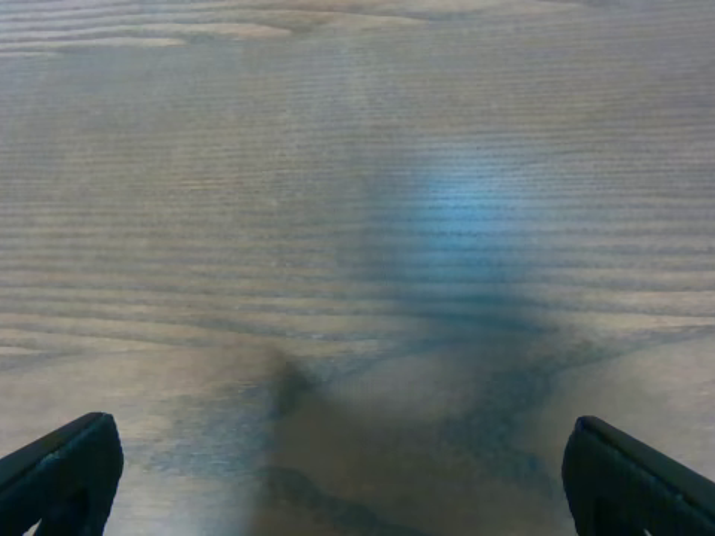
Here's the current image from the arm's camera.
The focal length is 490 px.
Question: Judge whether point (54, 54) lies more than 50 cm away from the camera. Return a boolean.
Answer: false

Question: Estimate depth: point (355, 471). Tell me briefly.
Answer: 16.5 cm.

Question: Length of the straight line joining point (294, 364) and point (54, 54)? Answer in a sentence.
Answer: That's roughly 24.3 cm.

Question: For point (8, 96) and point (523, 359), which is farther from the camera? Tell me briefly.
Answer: point (8, 96)

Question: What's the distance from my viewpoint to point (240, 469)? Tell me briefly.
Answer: Approximately 16.7 cm.

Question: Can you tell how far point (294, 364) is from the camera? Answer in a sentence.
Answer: It's roughly 18.3 cm from the lens.

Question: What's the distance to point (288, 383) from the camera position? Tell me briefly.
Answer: Depth: 18.0 cm.

